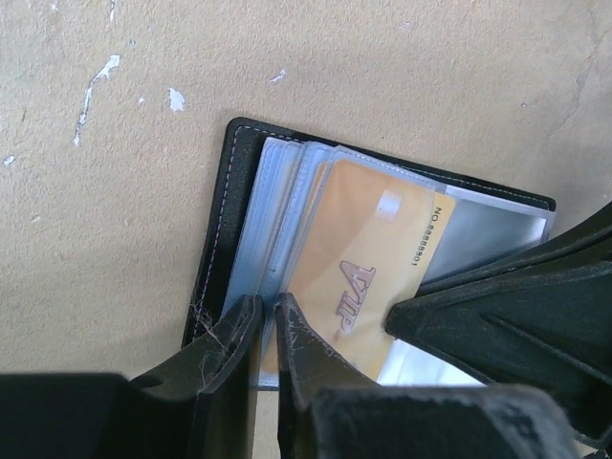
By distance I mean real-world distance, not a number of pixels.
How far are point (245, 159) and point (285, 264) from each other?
0.133ft

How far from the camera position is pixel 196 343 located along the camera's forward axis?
93 millimetres

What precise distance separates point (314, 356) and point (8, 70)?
4.62 inches

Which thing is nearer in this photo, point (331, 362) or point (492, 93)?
point (331, 362)

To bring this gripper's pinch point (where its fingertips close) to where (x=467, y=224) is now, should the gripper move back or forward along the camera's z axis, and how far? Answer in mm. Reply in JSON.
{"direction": "forward", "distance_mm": 34}

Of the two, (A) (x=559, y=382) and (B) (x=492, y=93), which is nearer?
(A) (x=559, y=382)

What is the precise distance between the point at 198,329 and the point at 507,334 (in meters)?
0.11

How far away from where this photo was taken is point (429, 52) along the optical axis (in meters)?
0.17

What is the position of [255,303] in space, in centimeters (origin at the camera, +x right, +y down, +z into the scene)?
(-1.6, 2.3, 12.8)

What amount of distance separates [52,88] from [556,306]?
179mm

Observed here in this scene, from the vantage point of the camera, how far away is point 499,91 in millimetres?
183

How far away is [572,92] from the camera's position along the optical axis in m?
0.20

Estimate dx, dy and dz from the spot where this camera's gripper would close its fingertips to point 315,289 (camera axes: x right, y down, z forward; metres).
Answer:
(0.017, -0.004, 0.009)

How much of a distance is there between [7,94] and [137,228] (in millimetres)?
54

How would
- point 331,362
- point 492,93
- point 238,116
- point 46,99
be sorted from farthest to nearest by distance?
point 492,93
point 238,116
point 46,99
point 331,362

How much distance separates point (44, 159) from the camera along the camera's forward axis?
12.3 centimetres

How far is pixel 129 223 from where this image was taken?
13.6 centimetres

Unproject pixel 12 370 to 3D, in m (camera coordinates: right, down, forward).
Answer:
(-0.098, 0.047, 0.132)

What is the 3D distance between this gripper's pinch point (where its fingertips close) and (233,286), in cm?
1.4

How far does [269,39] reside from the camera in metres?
0.14

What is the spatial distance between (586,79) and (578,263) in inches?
4.43

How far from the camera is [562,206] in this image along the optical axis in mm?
214

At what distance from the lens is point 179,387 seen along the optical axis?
0.218 feet

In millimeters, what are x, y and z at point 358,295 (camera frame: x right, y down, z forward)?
(20, 26, 162)

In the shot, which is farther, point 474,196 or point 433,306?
point 474,196

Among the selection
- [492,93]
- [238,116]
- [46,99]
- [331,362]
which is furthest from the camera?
[492,93]

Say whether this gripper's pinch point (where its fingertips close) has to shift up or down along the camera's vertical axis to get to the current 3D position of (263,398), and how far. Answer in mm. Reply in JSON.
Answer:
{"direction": "down", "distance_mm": 45}
